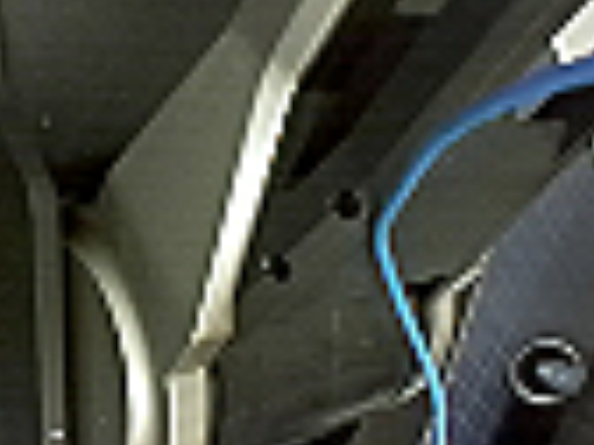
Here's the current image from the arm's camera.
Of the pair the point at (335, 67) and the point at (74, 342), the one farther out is the point at (74, 342).
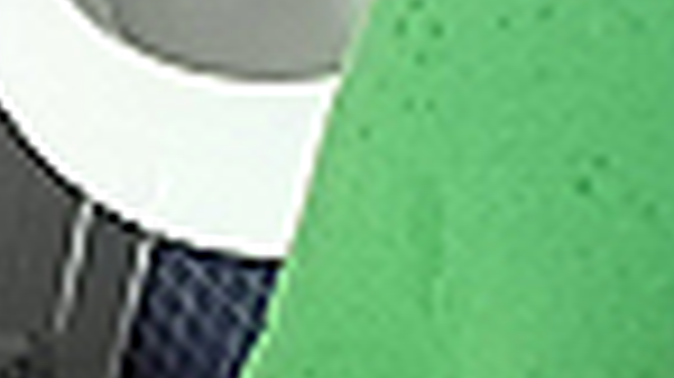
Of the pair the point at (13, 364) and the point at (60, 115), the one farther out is the point at (13, 364).
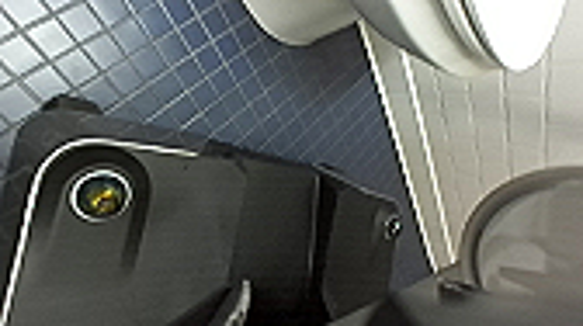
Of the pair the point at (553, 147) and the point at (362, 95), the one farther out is the point at (362, 95).
